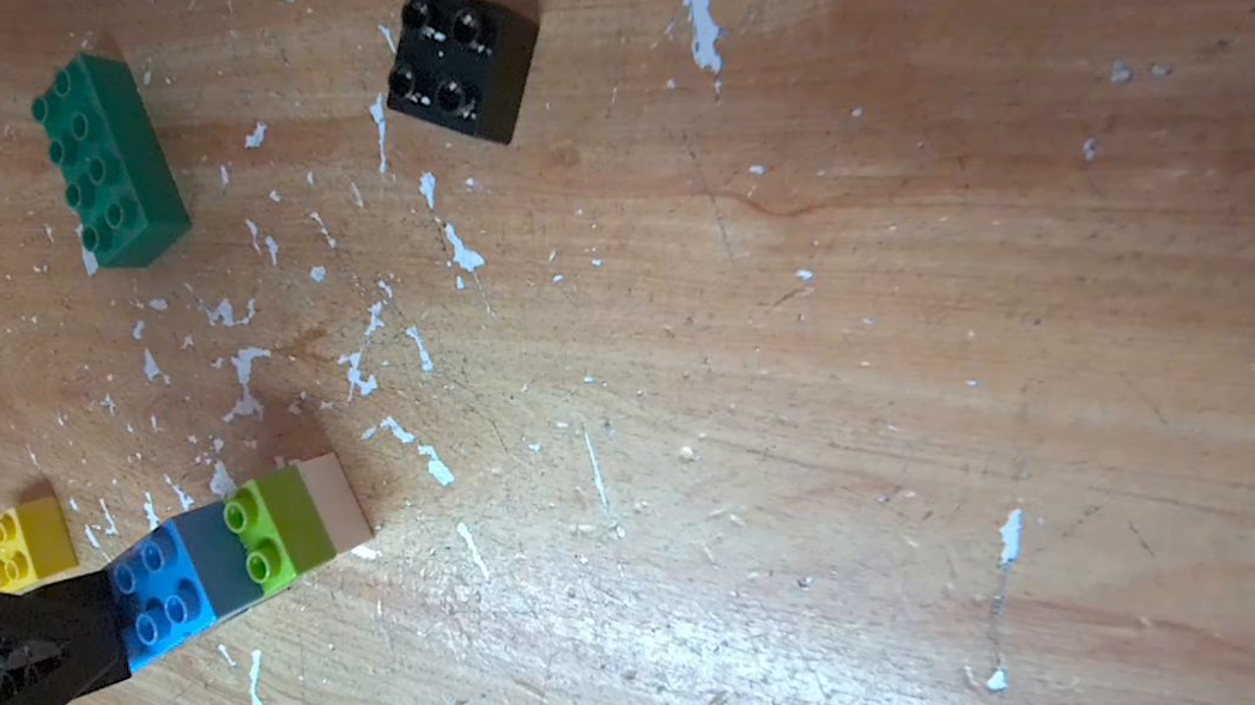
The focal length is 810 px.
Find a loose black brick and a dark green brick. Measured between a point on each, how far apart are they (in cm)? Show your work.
Loose black brick: at (459, 64), depth ≈ 21.5 cm
Dark green brick: at (110, 162), depth ≈ 28.1 cm
Difference across the image ≈ 12.7 cm
Depth difference = 28.1 - 21.5 = 6.6 cm
Distance = √(difference across the image² + depth difference²) = √(12.7² + 6.6²) = 14.3 cm
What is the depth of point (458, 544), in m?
0.263
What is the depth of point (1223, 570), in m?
0.171
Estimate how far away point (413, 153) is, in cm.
24.9
